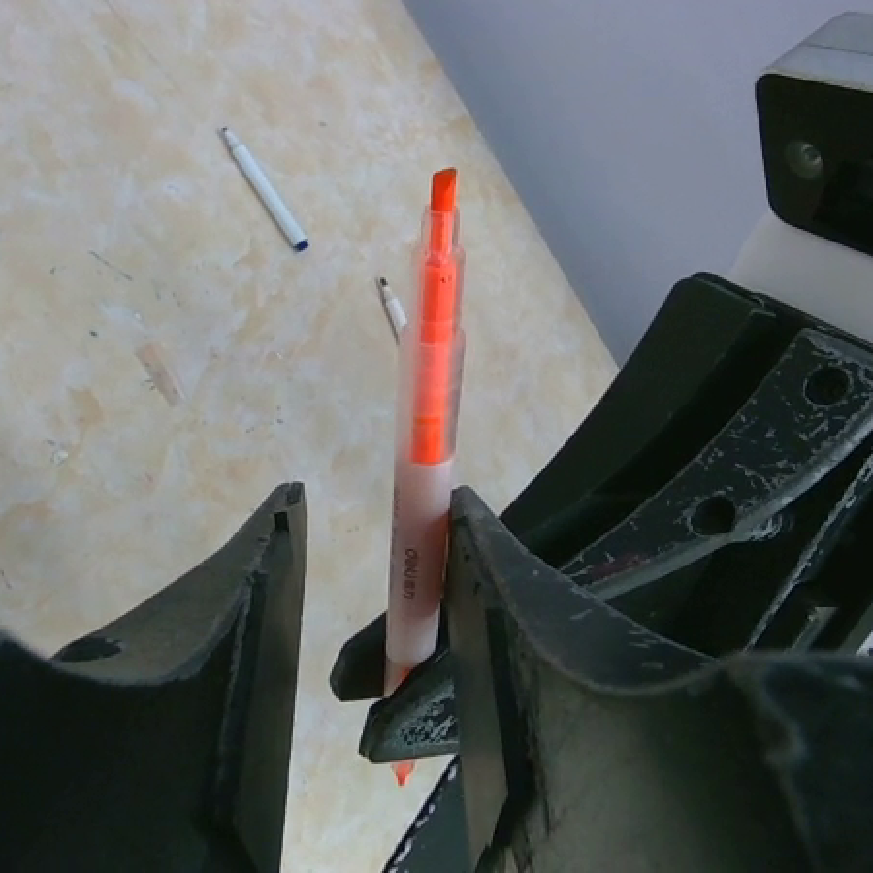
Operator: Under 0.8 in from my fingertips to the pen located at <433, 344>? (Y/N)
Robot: N
